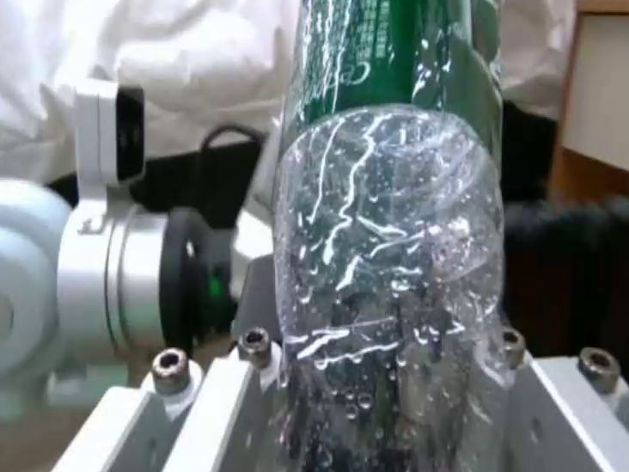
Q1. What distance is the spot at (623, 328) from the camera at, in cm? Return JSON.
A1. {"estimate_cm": 22}

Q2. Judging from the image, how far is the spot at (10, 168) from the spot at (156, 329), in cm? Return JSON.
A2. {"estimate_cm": 36}

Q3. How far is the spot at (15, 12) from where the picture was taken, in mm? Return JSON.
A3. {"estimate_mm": 426}

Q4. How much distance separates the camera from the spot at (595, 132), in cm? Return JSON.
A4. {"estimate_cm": 60}

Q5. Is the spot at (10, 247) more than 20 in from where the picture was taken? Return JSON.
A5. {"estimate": false}

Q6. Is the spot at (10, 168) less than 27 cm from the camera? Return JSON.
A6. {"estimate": false}

